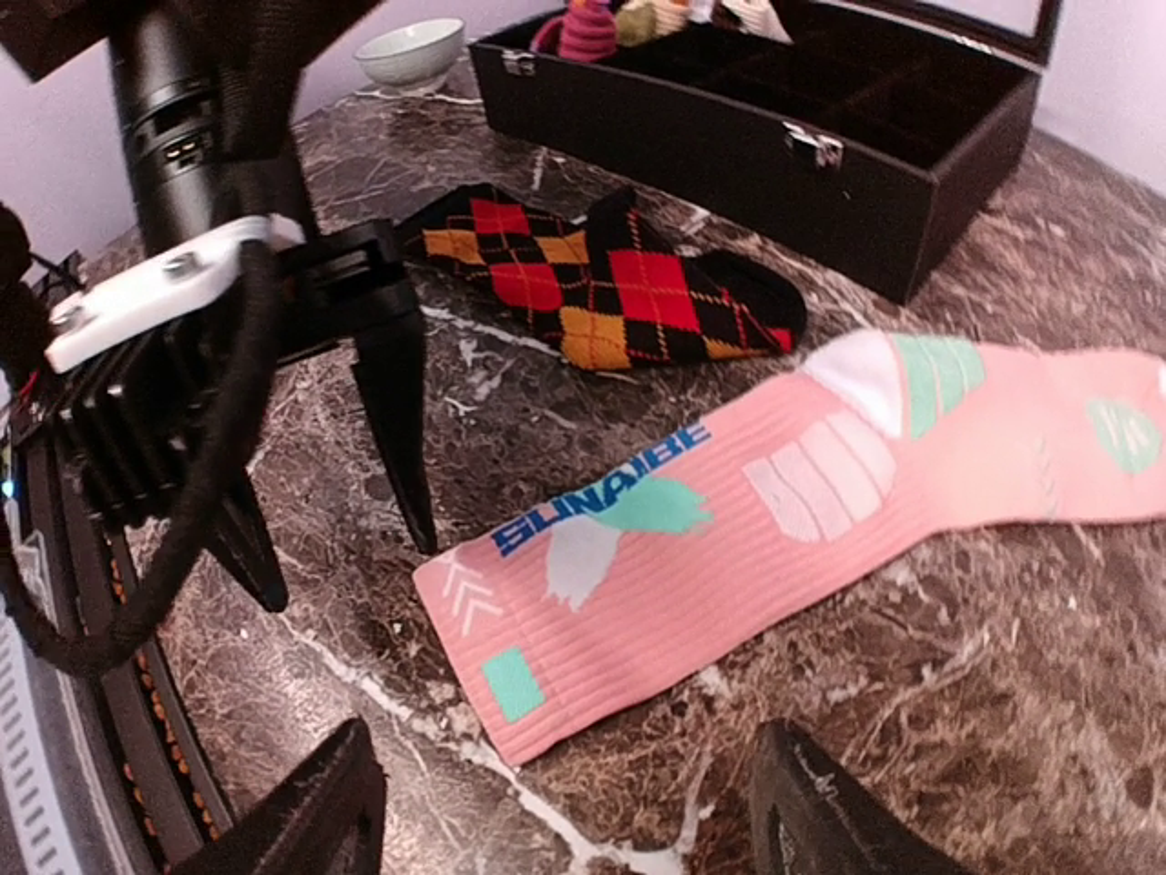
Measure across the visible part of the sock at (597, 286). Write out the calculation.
Real span ≈ 7.1 cm
Endpoints: (561, 350), (640, 215)
Span in the image = √((640 - 561)² + (350 - 215)²) = 156 px
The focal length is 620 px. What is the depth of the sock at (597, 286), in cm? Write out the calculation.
Depth = focal length · real span / span in the image = 620 · 7.1 / 156 = 28.2 cm
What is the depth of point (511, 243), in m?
0.343
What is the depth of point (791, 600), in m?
0.200
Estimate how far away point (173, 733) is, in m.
0.203
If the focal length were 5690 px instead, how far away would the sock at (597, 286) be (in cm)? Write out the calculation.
Depth = focal length · real span / span in the image = 5690 · 7.1 / 156 = 259.0 cm
